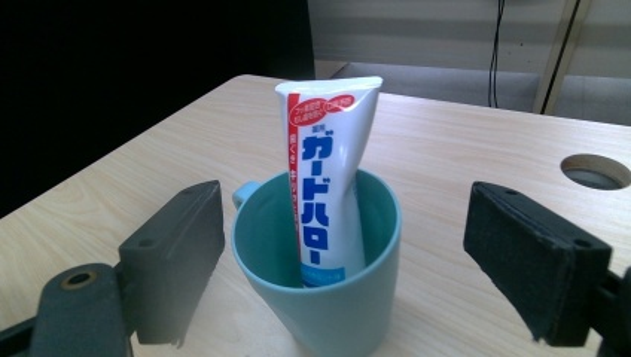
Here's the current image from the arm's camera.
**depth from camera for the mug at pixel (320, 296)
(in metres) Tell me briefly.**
The depth at the mug at pixel (320, 296) is 0.135 m.

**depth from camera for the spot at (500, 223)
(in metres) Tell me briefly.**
The depth at the spot at (500, 223) is 0.081 m.

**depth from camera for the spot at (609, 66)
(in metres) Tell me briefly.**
The depth at the spot at (609, 66) is 1.075 m.

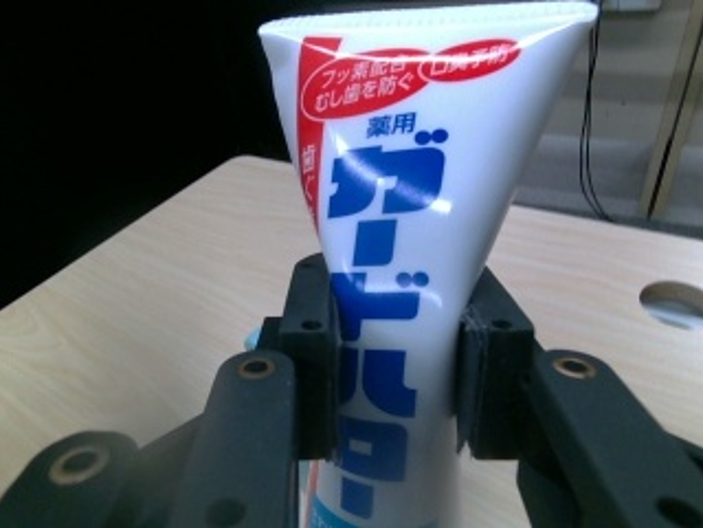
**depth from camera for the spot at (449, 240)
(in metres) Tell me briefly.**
The depth at the spot at (449, 240) is 0.070 m.

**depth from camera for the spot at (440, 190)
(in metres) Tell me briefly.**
The depth at the spot at (440, 190) is 0.069 m.

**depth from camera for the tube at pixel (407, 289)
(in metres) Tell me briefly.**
The depth at the tube at pixel (407, 289) is 0.073 m.

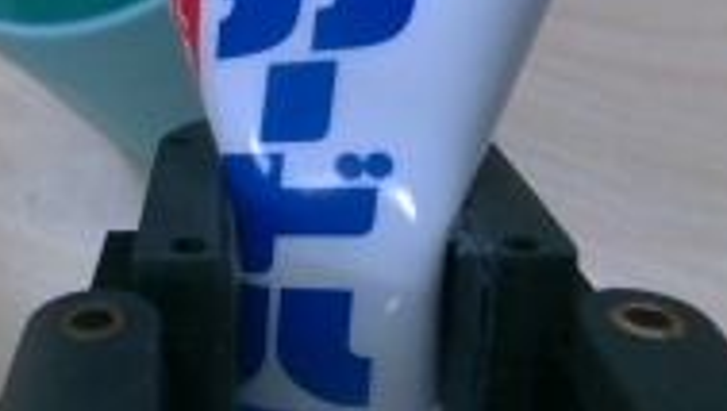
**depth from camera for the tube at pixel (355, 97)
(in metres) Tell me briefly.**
The depth at the tube at pixel (355, 97) is 0.069 m.

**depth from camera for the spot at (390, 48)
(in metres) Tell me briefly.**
The depth at the spot at (390, 48) is 0.068 m.

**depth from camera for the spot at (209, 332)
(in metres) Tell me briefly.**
The depth at the spot at (209, 332) is 0.068 m.

